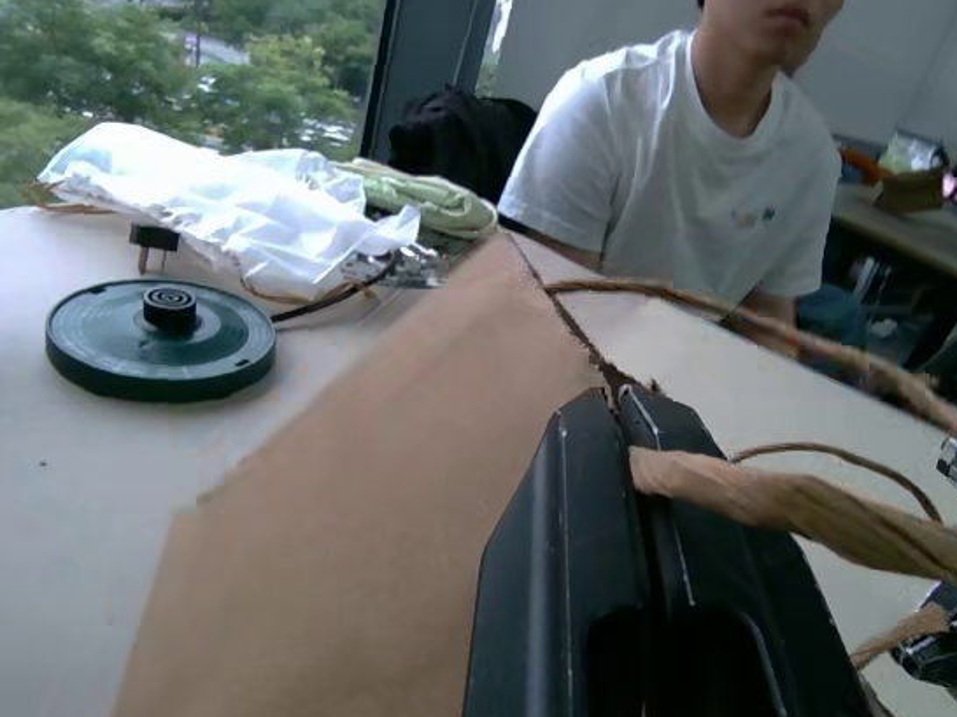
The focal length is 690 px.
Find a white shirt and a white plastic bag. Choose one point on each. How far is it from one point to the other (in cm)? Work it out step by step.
White shirt: at (628, 176), depth ≈ 88.1 cm
White plastic bag: at (274, 216), depth ≈ 50.7 cm
Gap in the image plane ≈ 33.1 cm
Depth gap = 88.1 - 50.7 = 37.4 cm
Distance = √(gap in the image plane² + depth gap²) = √(33.1² + 37.4²) = 49.9 cm
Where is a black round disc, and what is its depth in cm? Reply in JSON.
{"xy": [127, 339], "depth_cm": 37.8}
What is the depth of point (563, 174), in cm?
89.9
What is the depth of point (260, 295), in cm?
48.1
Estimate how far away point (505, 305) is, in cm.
14.6
